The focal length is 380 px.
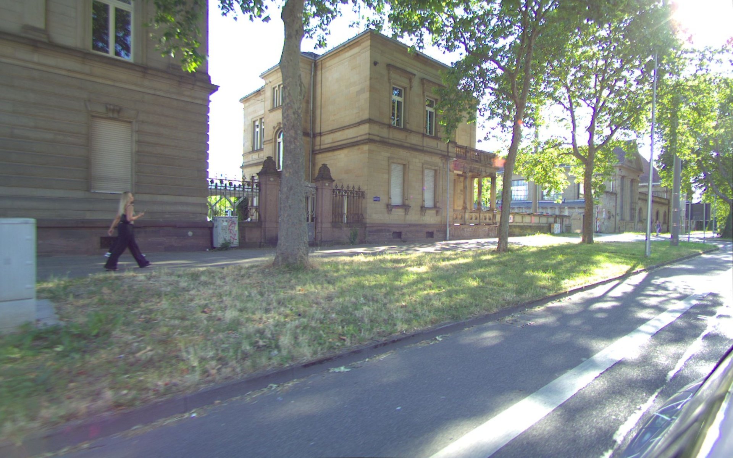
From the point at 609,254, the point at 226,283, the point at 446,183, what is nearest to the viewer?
the point at 226,283

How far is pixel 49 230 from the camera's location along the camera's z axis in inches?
398

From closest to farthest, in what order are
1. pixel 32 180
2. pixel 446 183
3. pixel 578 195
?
pixel 32 180 < pixel 446 183 < pixel 578 195

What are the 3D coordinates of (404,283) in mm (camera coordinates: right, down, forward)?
(871, 1145, 7697)

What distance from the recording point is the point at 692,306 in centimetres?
706

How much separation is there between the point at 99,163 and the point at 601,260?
1644 cm

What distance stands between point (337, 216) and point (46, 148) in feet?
39.1

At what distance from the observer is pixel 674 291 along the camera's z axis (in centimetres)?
876

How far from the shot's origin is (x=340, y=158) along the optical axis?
19.3 metres

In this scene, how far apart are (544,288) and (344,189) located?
477 inches

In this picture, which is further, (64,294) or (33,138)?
(33,138)

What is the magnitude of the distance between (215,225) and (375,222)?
24.9ft

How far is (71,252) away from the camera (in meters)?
10.4

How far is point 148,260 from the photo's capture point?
876 cm

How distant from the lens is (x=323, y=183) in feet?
52.7

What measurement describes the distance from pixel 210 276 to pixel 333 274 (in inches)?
95.3

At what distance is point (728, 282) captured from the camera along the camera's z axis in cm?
1011

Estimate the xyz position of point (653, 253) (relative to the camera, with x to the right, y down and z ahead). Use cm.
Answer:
(1236, 120, 1605)

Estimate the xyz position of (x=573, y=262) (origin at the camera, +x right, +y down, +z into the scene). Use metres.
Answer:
(6.85, 1.17, 12.26)

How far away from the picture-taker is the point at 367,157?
1779cm

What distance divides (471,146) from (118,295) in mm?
21360

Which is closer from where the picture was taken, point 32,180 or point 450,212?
point 32,180
